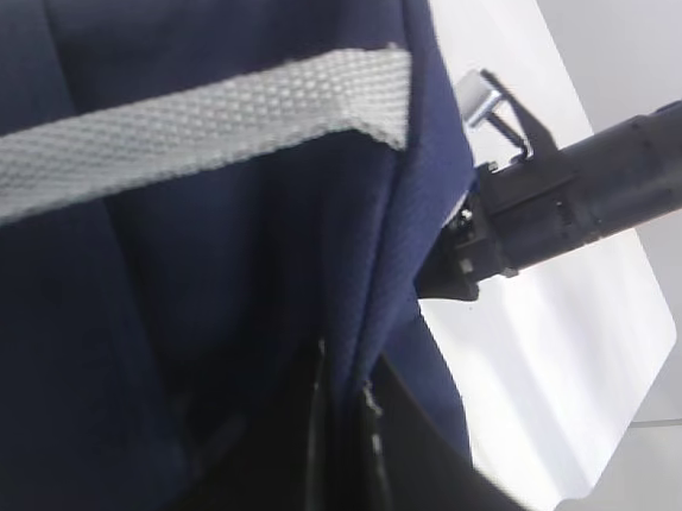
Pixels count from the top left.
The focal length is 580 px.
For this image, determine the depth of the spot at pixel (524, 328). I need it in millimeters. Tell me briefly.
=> Estimated at 576mm.
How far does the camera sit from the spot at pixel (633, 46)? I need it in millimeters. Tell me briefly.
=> Roughly 948mm from the viewpoint.
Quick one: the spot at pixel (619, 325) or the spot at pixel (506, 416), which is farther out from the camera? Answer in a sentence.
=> The spot at pixel (619, 325) is the farther one.
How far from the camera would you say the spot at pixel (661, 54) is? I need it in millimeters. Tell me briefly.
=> 931mm or so.
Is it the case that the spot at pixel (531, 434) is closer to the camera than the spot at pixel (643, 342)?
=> Yes
